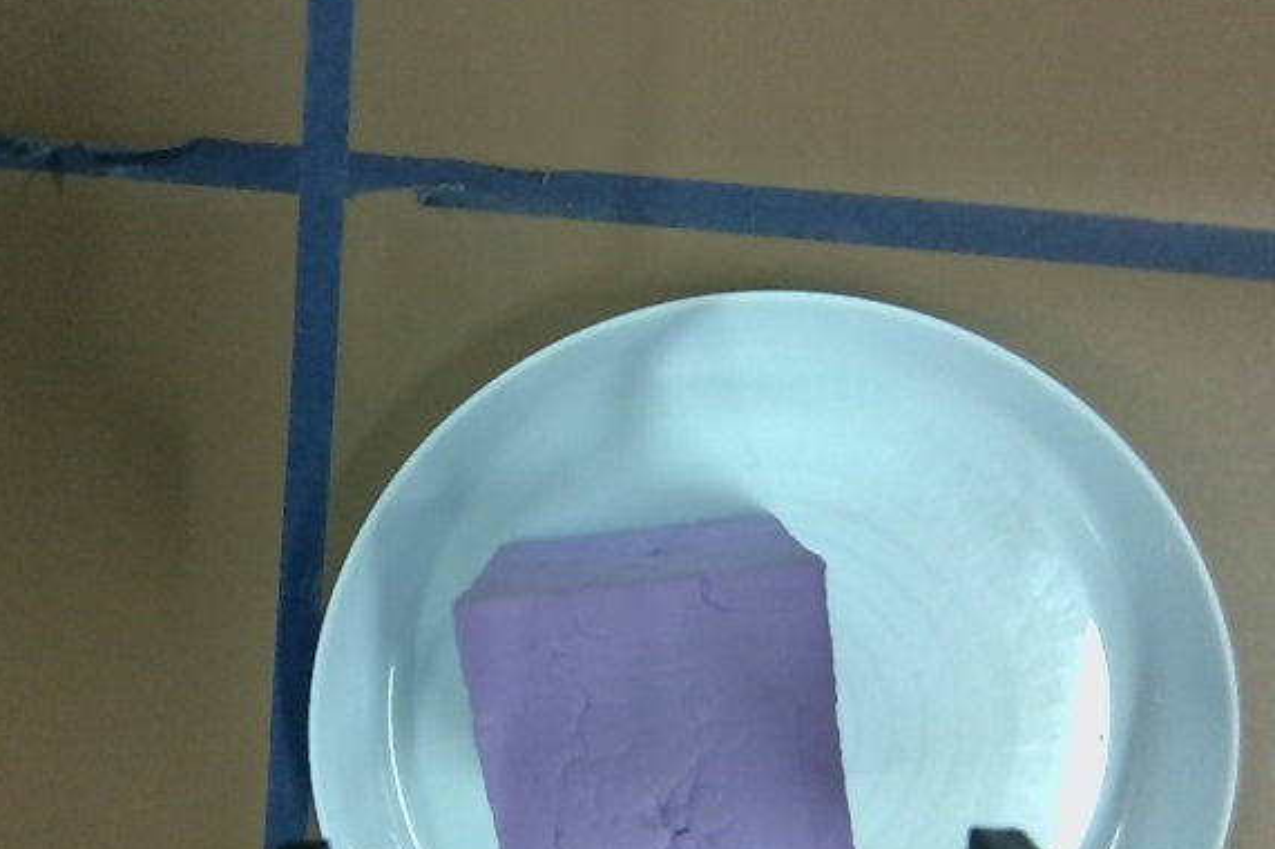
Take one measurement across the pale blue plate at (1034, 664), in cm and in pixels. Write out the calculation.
True span ≈ 18.9 cm
Edges: (318, 656), (1231, 656)
Apparent span = 1231 − 318 = 913 px
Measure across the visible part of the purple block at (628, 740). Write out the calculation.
True span ≈ 5.8 cm
Edges: (481, 756), (836, 718)
Apparent span = √((836 − 481)² + (756 − 718)²) = 357 px
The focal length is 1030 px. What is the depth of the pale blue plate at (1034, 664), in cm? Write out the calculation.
Depth = focal length × true span ÷ apparent span = 1030 × 18.9 ÷ 913 = 21.3 cm
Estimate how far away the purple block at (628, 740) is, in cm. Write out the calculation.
Depth = focal length × true span ÷ apparent span = 1030 × 5.8 ÷ 357 = 16.7 cm
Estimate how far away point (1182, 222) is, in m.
0.212
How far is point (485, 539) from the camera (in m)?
0.223
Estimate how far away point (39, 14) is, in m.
0.221
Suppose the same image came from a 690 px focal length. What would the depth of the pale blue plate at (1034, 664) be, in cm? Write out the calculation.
Depth = focal length × true span ÷ apparent span = 690 × 18.9 ÷ 913 = 14.3 cm
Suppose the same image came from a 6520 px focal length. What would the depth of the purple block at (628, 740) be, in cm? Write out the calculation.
Depth = focal length × true span ÷ apparent span = 6520 × 5.8 ÷ 357 = 105.9 cm
